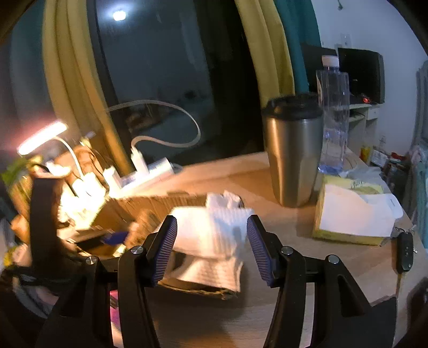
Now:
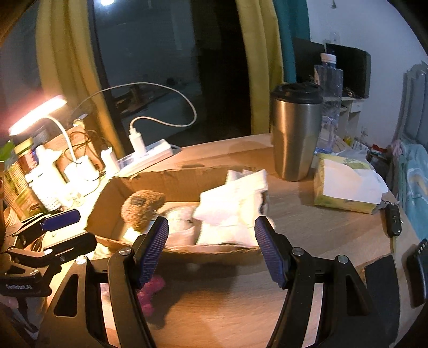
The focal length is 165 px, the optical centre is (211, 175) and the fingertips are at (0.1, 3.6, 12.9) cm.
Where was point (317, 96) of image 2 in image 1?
[316, 109]
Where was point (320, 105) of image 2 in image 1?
[320, 119]
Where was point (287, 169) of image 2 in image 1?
[285, 195]
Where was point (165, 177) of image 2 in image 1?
[154, 203]
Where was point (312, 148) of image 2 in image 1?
[313, 170]
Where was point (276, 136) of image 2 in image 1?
[271, 158]
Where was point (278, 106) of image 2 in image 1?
[269, 125]
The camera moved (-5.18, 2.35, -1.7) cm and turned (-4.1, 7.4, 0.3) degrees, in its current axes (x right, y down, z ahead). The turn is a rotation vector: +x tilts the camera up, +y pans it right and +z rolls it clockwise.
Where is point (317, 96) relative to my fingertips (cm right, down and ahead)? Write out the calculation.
Match in image 1: (316, 109)
Lens distortion: too large to triangulate
Estimated depth ≈ 18.4 cm
Right of the camera ≈ 15.7 cm
Down from the camera ≈ -11.6 cm
From the fingertips = (right, down, depth) - fingertips = (15.7, -11.6, 18.4) - (0.1, 3.6, 12.9) = (15.6, -15.2, 5.5) cm
Would the fingertips close on that exact spot? no
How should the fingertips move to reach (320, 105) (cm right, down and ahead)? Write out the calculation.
Match in image 1: (320, 119)
Lens distortion: too large to triangulate
Estimated depth ≈ 18.5 cm
Right of the camera ≈ 15.9 cm
Down from the camera ≈ -10.2 cm
From the fingertips = (right, down, depth) - fingertips = (15.9, -10.2, 18.5) - (0.1, 3.6, 12.9) = (15.8, -13.8, 5.6) cm
Would the fingertips close on that exact spot? no
